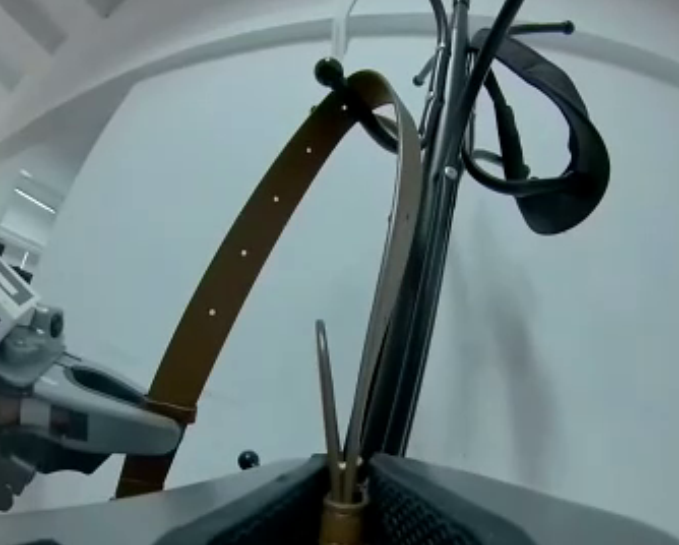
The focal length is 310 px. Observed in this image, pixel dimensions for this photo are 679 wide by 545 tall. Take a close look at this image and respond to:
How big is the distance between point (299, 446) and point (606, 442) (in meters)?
0.521

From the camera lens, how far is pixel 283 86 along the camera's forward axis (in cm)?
83.6

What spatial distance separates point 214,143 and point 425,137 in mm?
739

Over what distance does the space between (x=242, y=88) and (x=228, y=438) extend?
974 millimetres

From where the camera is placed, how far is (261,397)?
0.525 m

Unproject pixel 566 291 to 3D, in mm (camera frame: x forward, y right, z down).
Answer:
(462, 396, 27)

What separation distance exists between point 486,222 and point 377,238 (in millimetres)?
211

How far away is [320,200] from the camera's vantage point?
25.59 inches

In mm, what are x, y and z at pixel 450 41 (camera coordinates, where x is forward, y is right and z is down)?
(325, 134, -289)

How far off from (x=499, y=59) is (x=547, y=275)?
1.192ft

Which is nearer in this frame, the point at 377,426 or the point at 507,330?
the point at 377,426

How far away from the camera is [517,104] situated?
2.039ft

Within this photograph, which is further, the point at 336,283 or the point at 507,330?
the point at 336,283

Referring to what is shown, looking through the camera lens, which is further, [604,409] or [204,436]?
[204,436]

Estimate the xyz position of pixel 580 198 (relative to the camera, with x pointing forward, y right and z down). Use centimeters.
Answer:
(22.8, 21.1, -7.0)

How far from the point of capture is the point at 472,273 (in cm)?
51.5

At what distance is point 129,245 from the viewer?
767 mm

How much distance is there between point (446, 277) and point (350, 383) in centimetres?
24.9

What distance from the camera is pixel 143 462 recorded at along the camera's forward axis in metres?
0.165

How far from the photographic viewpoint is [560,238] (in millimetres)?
497

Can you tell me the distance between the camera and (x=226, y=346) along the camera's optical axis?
22.83 inches

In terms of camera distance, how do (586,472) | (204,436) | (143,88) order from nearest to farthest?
(586,472) < (204,436) < (143,88)

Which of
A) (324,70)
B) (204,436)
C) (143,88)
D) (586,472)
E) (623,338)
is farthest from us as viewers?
(143,88)
